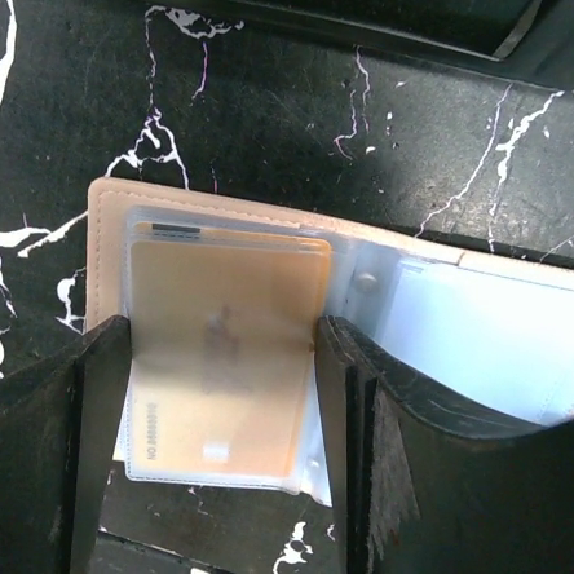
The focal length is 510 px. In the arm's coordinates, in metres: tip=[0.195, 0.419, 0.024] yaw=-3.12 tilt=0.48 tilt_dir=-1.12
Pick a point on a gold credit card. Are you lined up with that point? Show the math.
Gold credit card: pixel (225, 321)
Going straight down, the gripper lands at: (224, 325)
Offset right in the picture ≈ 0.001 m
Offset up in the picture ≈ 0.003 m
Picture right, in the arm's axes = (cos(yaw), sin(yaw)) = (cos(-3.12), sin(-3.12)) = (-1.000, -0.022)
Picture up, in the arm's axes = (-sin(yaw), cos(yaw)) = (0.022, -1.000)
Move = offset right × picture right + offset up × picture up = 0.001 × (-1.000, -0.022) + 0.003 × (0.022, -1.000) = (-0.001, -0.003) m
Goal = tip + move = (0.195, 0.419) + (-0.001, -0.003) = (0.194, 0.416) m
Length of the move = √((-0.001)² + (-0.003)²) = 0.003 m
Lined up (within 0.02 m)? 0.003 < 0.02, so yes
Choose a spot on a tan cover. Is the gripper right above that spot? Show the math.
Tan cover: pixel (105, 246)
Going straight down, the gripper lands at: (224, 325)
Offset right in the picture ≈ -0.035 m
Offset up in the picture ≈ 0.022 m
Picture right, in the arm's axes = (cos(yaw), sin(yaw)) = (cos(-3.12), sin(-3.12)) = (-1.000, -0.022)
Picture up, in the arm's axes = (-sin(yaw), cos(yaw)) = (0.022, -1.000)
Move = offset right × picture right + offset up × picture up = -0.035 × (-1.000, -0.022) + 0.022 × (0.022, -1.000) = (0.035, -0.021) m
Goal = tip + move = (0.195, 0.419) + (0.035, -0.021) = (0.230, 0.398) m
Length of the move = √(0.035² + (-0.021)²) = 0.041 m
Lined up (within 0.02 m)? 0.041 ≥ 0.02, so no
